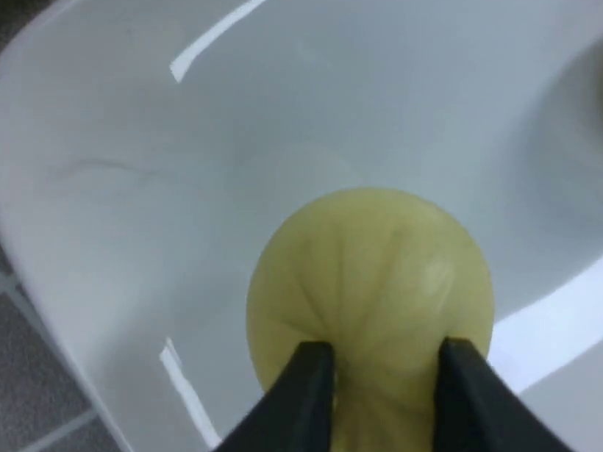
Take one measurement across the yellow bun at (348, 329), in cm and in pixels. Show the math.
Physical size ~ 4.5 cm
Endpoints: (247, 329), (491, 329)
Size in pixels = 491 - 247 = 244 px
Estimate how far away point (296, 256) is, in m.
0.115
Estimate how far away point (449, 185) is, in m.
0.189
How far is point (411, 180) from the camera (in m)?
0.186
